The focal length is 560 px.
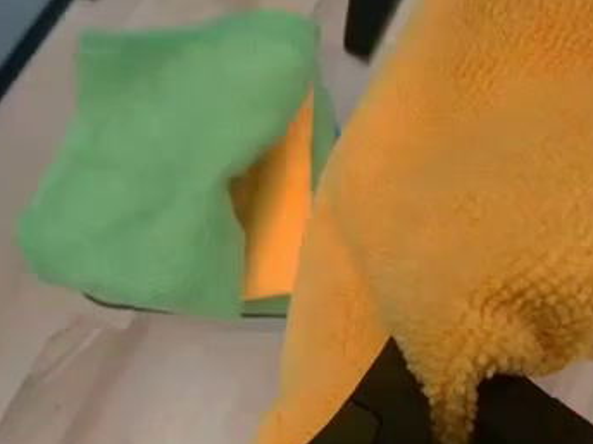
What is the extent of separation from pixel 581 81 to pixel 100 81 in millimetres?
269

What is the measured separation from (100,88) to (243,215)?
0.322 feet

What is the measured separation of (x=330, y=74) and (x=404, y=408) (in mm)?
397

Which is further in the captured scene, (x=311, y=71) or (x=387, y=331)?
(x=311, y=71)

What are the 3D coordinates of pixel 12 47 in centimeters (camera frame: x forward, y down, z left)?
(51.5, -14.3, 22.9)

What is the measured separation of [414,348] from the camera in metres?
0.08

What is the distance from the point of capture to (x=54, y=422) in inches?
15.34

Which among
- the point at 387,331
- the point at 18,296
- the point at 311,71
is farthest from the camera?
the point at 18,296

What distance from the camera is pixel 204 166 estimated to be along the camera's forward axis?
26.8 centimetres

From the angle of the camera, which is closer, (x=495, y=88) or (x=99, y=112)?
(x=495, y=88)

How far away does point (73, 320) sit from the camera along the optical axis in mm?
414

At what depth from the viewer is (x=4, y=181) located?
1.538 feet

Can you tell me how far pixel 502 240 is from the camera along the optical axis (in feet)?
0.27

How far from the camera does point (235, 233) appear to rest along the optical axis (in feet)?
0.90

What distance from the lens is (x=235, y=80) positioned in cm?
27.1

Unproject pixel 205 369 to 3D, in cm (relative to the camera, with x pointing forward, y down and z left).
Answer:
(38.2, 9.8, 5.8)

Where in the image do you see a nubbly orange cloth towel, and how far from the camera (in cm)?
(586, 202), 8.0 cm

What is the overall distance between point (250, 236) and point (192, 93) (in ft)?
0.24
